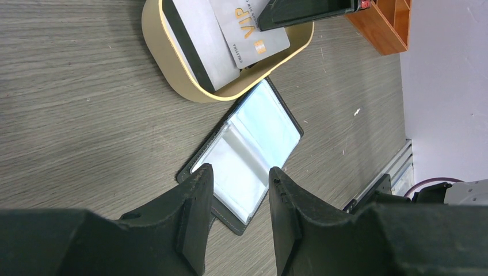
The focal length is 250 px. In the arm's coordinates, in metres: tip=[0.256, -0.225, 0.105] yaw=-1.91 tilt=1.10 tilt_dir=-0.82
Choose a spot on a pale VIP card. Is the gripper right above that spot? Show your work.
Pale VIP card: at (255, 44)
Where the gripper would land: (170, 163)
Offset right in the picture ≈ 0.062 m
Offset up in the picture ≈ 0.111 m
Picture right, in the arm's axes = (cos(yaw), sin(yaw)) = (cos(-1.91), sin(-1.91)) = (-0.333, -0.943)
Picture up, in the arm's axes = (-sin(yaw), cos(yaw)) = (0.943, -0.333)
Move = offset right × picture right + offset up × picture up = 0.062 × (-0.333, -0.943) + 0.111 × (0.943, -0.333) = (0.084, -0.095) m
New position = tip + move = (0.256, -0.225) + (0.084, -0.095) = (0.340, -0.320) m
Length of the move = √(0.084² + (-0.095)²) = 0.127 m
Lined up (within 0.02 m)? 0.127 ≥ 0.02, so no
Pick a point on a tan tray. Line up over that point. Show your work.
Tan tray: at (167, 54)
Where the gripper would land: (170, 163)
Offset right in the picture ≈ -0.022 m
Offset up in the picture ≈ 0.080 m
Picture right, in the arm's axes = (cos(yaw), sin(yaw)) = (cos(-1.91), sin(-1.91)) = (-0.333, -0.943)
Picture up, in the arm's axes = (-sin(yaw), cos(yaw)) = (0.943, -0.333)
Move = offset right × picture right + offset up × picture up = -0.022 × (-0.333, -0.943) + 0.080 × (0.943, -0.333) = (0.083, -0.006) m
New position = tip + move = (0.256, -0.225) + (0.083, -0.006) = (0.339, -0.231) m
Length of the move = √(0.083² + (-0.006)²) = 0.083 m
Lined up already (within 0.02 m)? 0.083 ≥ 0.02, so no
